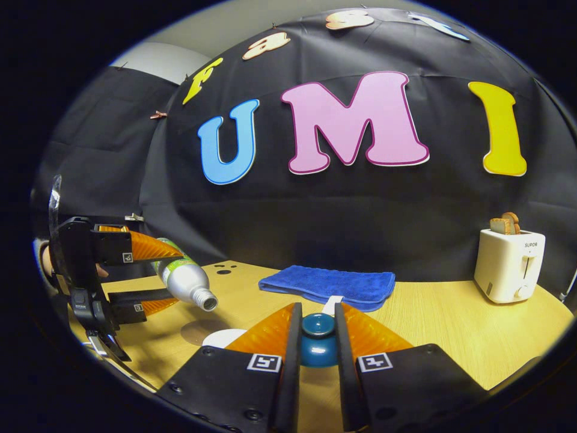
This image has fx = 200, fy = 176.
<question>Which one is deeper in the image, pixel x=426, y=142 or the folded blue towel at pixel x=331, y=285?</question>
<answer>The folded blue towel at pixel x=331, y=285</answer>
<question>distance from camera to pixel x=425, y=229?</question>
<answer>Around 0.376 meters</answer>
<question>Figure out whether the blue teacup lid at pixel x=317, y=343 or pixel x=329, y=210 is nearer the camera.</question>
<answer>The blue teacup lid at pixel x=317, y=343</answer>
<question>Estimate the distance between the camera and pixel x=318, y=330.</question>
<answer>Around 0.100 meters</answer>
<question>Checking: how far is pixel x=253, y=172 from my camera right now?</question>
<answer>Around 0.598 meters</answer>
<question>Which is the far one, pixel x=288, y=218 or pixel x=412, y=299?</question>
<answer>Pixel x=288, y=218</answer>
